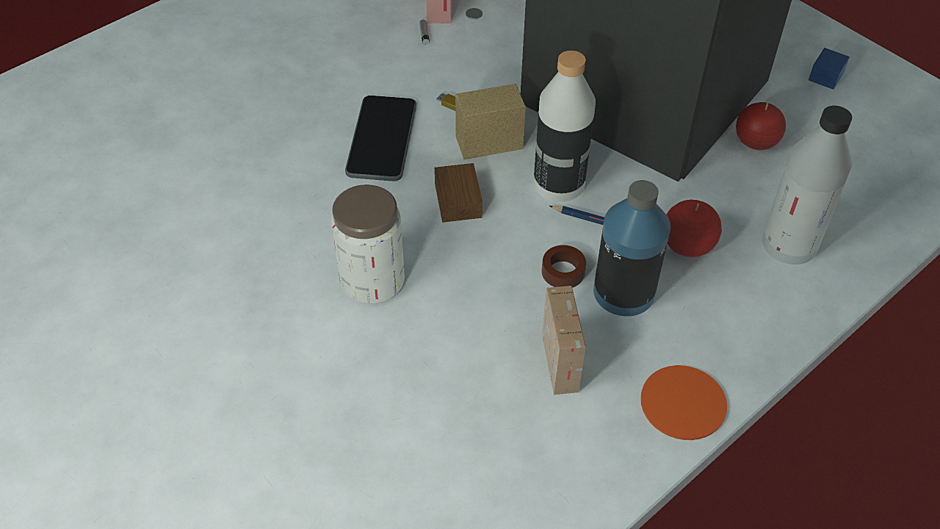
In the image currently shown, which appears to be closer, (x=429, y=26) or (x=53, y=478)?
(x=53, y=478)

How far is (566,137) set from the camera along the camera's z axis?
1195 mm

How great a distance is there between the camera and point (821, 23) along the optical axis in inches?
59.25

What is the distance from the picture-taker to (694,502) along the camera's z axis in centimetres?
194.9

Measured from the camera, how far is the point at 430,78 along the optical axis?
142.4 centimetres

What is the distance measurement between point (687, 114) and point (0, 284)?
0.82 m

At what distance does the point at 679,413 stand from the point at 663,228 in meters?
0.19

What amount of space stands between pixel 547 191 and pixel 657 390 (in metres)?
0.30

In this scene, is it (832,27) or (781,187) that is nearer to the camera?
(781,187)

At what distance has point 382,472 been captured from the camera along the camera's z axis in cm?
104.4

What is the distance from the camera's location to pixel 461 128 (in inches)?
51.11

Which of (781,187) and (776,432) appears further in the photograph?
(776,432)

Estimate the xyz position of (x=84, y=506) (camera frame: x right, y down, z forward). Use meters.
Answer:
(-0.376, 0.236, 1.018)

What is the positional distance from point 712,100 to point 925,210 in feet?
0.98

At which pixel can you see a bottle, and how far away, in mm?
(809, 189), 1125 mm

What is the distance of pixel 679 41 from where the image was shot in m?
1.16

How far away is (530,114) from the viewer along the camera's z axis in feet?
4.52

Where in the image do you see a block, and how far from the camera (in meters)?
(828, 68), 1.397 meters

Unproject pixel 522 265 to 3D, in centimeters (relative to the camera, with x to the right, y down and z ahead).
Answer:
(6.1, 0.1, 121.5)
